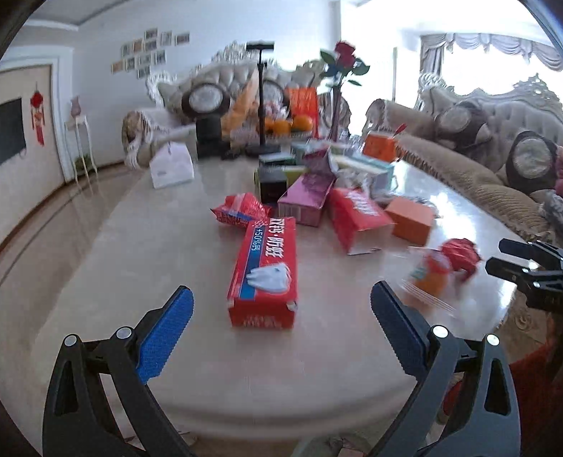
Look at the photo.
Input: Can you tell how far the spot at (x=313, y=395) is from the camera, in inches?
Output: 4.4
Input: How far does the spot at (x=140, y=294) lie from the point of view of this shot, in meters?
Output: 0.175
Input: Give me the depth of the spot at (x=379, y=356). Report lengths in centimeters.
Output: 13.0
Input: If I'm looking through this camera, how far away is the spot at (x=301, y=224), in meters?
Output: 0.282
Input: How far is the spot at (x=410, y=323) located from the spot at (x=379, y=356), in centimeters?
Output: 8.6
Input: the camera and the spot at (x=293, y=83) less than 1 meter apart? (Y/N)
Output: N
